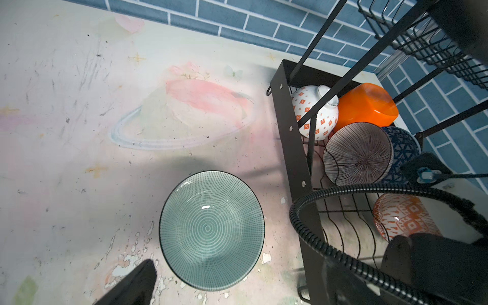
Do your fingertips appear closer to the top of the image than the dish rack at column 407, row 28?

no

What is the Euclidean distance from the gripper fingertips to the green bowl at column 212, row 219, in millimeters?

approximately 139 millimeters

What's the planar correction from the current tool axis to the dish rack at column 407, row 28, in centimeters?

15.7 centimeters to the right, 12.3 centimeters up

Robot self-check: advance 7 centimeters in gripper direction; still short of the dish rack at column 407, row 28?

yes

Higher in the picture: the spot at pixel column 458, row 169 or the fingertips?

the spot at pixel column 458, row 169

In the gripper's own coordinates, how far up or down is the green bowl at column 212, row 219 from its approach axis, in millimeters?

74 millimeters down

